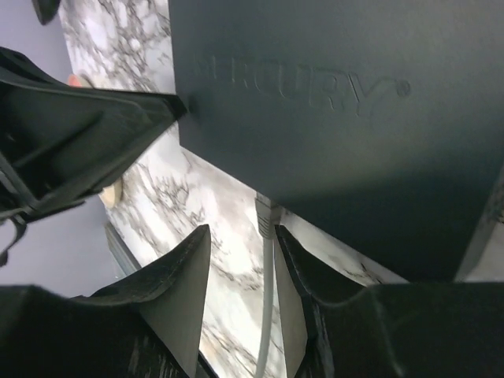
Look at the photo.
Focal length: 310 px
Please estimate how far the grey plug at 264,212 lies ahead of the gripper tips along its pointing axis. About 1.1 centimetres, forward only.
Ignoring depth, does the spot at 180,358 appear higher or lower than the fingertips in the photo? In the photo, the spot at 180,358 appears lower than the fingertips.
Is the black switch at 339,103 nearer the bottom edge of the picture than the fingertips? Nope.
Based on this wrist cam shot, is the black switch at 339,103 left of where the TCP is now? Nope.
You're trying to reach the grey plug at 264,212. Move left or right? For the grey plug at 264,212, it's right.
